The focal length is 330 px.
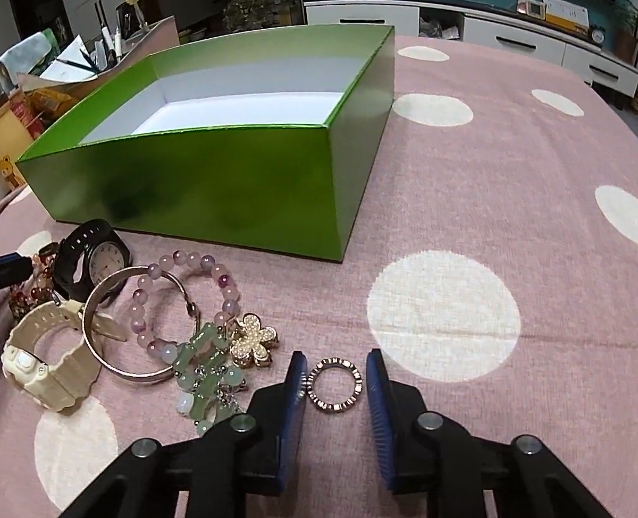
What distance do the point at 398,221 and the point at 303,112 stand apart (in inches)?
5.93

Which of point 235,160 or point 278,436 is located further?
point 235,160

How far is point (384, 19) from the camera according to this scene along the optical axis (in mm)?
1342

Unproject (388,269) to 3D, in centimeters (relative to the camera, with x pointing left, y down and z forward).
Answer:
(-3.3, 0.5, 15.5)

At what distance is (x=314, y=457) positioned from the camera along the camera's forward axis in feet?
0.345

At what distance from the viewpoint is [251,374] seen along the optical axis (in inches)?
5.09

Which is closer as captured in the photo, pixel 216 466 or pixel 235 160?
pixel 216 466

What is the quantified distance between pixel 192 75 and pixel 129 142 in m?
0.233

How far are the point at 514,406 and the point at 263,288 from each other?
126 mm

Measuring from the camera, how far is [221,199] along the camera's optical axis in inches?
5.73

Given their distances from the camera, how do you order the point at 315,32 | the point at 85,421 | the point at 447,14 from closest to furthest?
the point at 85,421
the point at 315,32
the point at 447,14

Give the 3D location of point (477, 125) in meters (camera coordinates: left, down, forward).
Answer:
(-0.131, -0.114, 0.236)

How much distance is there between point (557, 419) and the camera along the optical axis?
9.7cm

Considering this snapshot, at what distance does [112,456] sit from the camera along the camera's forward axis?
10.7 cm

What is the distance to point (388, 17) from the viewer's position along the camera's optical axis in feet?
4.364

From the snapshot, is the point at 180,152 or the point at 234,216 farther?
the point at 234,216

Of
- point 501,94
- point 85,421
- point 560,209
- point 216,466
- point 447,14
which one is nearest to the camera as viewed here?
point 216,466

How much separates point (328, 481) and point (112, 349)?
0.410 feet

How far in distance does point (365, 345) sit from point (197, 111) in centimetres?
29.5

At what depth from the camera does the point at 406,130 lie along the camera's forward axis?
0.234 m

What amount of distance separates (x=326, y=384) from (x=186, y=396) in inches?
2.36

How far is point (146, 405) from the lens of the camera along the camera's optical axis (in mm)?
123

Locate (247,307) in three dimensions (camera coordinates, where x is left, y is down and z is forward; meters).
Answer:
(0.034, 0.022, 0.151)
